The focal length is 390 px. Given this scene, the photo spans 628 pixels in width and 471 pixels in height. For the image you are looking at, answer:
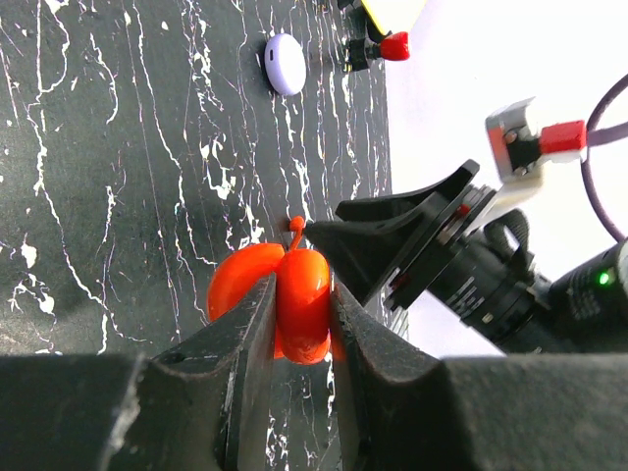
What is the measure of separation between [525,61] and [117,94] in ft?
2.271

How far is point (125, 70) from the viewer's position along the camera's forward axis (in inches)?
7.61

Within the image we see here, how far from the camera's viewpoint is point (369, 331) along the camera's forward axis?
0.092 meters

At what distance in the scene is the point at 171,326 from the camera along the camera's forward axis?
8.73 inches

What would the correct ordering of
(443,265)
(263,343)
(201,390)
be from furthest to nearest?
(443,265) > (263,343) > (201,390)

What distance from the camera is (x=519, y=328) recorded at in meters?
0.237

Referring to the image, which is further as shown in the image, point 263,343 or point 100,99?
point 100,99

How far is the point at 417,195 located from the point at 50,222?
0.235 meters

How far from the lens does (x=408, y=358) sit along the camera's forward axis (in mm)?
74

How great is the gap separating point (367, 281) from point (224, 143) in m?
0.141

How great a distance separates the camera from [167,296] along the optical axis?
21.9 cm

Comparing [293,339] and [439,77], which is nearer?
[293,339]

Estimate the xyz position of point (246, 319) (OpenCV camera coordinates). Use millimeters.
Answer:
(-16, 21, 100)

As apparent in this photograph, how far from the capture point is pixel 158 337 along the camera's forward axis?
0.699ft

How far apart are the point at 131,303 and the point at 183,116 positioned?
114 mm

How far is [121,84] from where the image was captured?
19.2 cm

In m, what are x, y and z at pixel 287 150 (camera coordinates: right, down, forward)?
(-0.017, -0.081, 0.355)

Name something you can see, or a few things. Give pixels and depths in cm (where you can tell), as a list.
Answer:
- red charging case (235, 278): 14.9 cm
- thin red stem (294, 228)
- lavender charging case (286, 64): 31.3 cm
